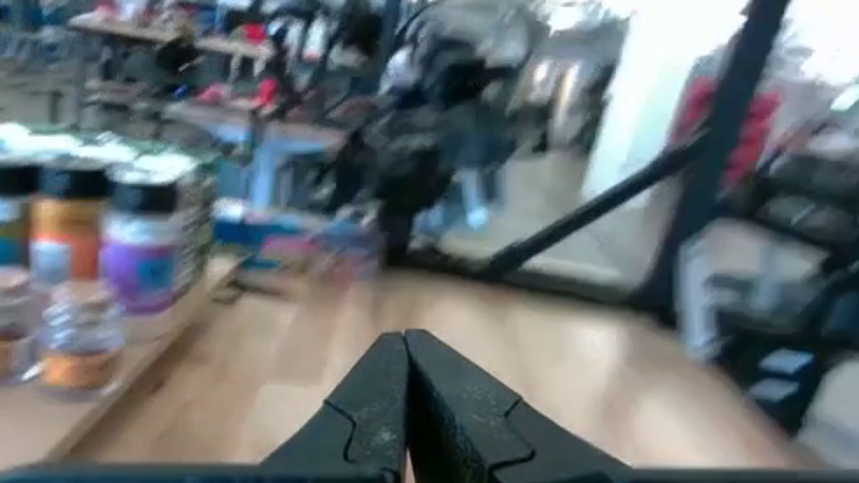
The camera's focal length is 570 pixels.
(1) Which way does the purple label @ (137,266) need to move, left or right, to be horizontally centred in the photo?
1) left
2) right
Solution: 2) right
(2) Is the 0.02 m opening of the gripper wide enough for the purple label?
1) Yes
2) No
Solution: 2) No
